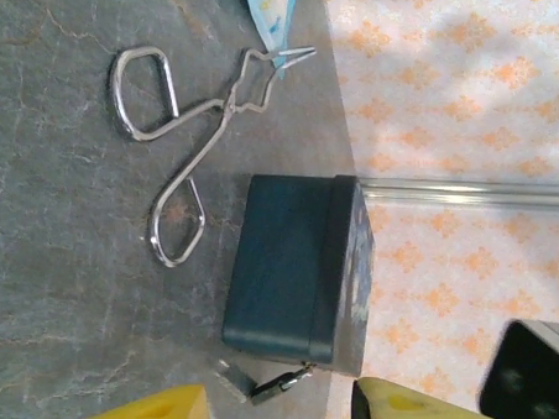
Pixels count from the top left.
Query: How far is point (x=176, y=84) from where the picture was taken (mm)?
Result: 244 mm.
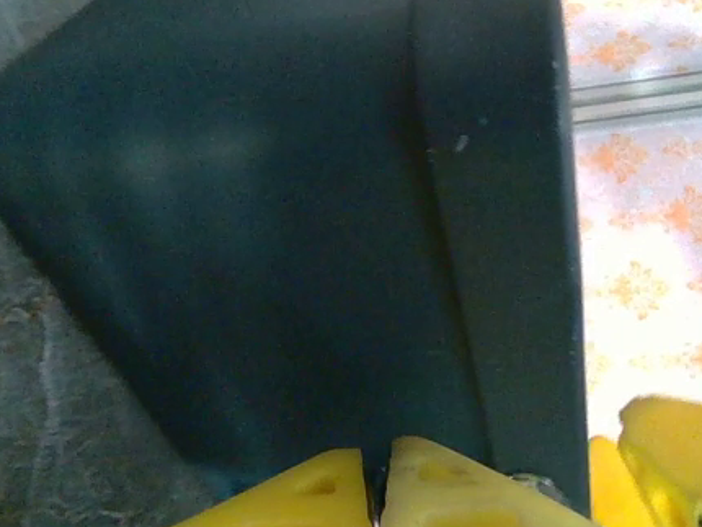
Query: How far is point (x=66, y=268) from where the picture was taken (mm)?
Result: 92 mm.
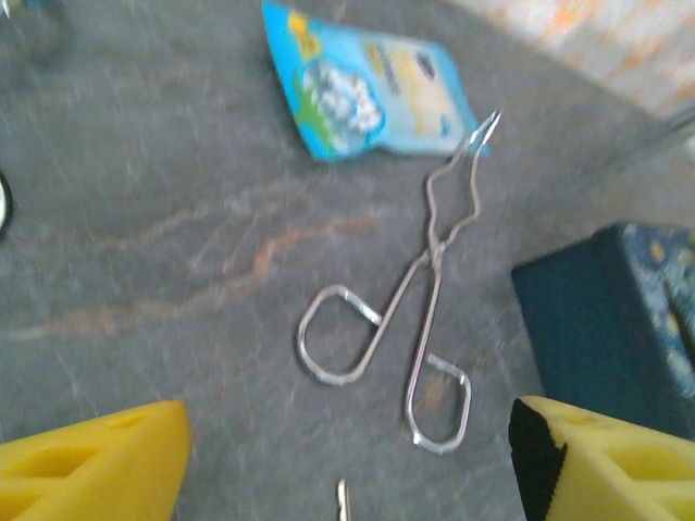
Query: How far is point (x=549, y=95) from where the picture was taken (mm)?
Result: 435 mm.
